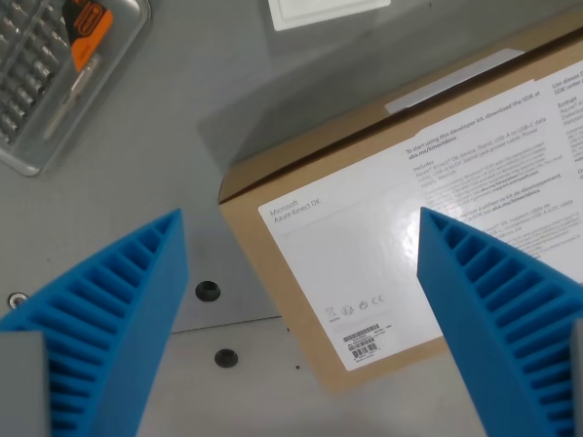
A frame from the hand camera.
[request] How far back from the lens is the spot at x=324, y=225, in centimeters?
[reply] 33.9 cm
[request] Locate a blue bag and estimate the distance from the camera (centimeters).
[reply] I'd need a view that shows the blue bag, and this one doesn't.
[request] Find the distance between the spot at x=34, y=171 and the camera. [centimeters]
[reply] 36.9 cm
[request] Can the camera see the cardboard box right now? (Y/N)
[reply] Y
